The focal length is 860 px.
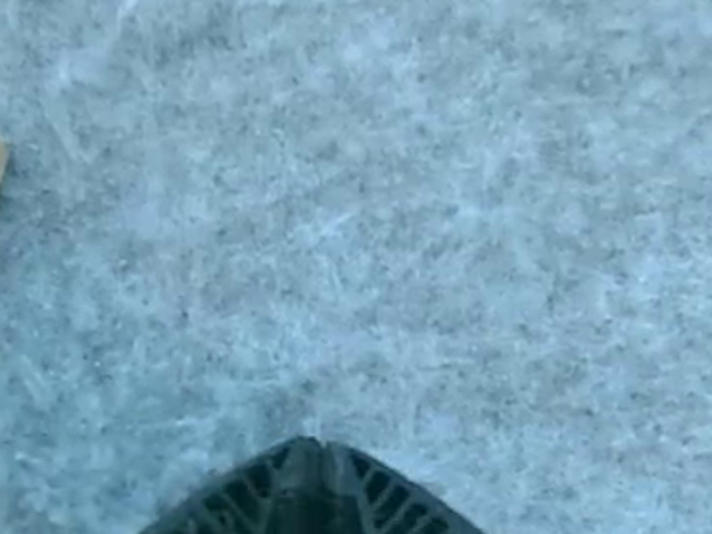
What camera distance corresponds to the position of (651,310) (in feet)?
0.45

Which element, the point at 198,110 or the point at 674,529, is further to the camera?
the point at 198,110

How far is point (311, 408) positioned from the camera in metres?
0.14

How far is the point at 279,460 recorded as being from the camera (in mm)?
119

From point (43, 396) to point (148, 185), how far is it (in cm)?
4.0

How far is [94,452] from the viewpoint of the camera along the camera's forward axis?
144 millimetres

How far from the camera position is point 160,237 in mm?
151

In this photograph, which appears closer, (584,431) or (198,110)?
(584,431)

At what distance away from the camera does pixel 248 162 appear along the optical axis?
0.15 m

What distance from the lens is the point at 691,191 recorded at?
140 millimetres

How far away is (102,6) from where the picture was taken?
16.3cm

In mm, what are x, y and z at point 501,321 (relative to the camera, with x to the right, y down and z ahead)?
(24, 9, 139)

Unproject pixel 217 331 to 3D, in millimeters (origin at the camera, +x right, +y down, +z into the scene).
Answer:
(-23, 11, 145)

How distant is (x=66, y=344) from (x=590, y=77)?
0.10 m

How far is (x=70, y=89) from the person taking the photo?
16.0 cm

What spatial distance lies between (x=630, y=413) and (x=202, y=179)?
0.08 meters

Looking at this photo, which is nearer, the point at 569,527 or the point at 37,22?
the point at 569,527

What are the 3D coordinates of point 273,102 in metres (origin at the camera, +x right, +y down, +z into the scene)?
(-0.014, -0.029, 0.154)

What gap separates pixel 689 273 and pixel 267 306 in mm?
69

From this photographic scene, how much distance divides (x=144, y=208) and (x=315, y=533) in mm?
68
